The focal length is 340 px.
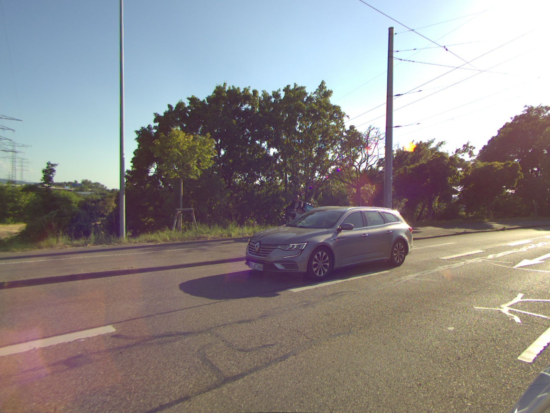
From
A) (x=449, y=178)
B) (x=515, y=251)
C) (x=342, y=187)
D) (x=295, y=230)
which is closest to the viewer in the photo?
(x=295, y=230)

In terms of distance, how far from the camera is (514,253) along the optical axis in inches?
423

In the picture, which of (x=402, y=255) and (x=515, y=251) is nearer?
(x=402, y=255)

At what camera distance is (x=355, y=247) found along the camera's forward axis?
24.3 ft

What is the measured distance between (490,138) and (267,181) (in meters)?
57.6

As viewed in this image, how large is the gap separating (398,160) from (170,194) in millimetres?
25748

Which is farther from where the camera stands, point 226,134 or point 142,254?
point 226,134

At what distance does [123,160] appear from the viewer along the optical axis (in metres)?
10.4

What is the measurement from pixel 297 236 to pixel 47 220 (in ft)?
33.0

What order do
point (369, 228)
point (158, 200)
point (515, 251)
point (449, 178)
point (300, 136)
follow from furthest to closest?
point (449, 178), point (300, 136), point (158, 200), point (515, 251), point (369, 228)

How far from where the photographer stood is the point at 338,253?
7.12m

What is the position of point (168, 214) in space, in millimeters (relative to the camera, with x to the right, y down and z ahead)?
(-5625, 415, 18078)

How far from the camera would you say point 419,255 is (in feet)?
32.8

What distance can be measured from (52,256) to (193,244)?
12.2 ft

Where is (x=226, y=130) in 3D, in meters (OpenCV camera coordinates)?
(-2.49, -3.74, 17.54)

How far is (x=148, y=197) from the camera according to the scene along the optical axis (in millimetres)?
18789

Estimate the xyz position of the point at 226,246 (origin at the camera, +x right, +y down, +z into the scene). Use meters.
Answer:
(-1.49, 1.16, 10.39)

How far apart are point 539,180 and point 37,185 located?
44.9m

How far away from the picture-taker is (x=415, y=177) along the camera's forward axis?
75.9ft

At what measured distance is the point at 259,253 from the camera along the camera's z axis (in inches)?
287

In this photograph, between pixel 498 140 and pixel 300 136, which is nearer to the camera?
pixel 300 136

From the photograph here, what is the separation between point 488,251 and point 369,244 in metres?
5.90

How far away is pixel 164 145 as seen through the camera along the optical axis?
12014mm
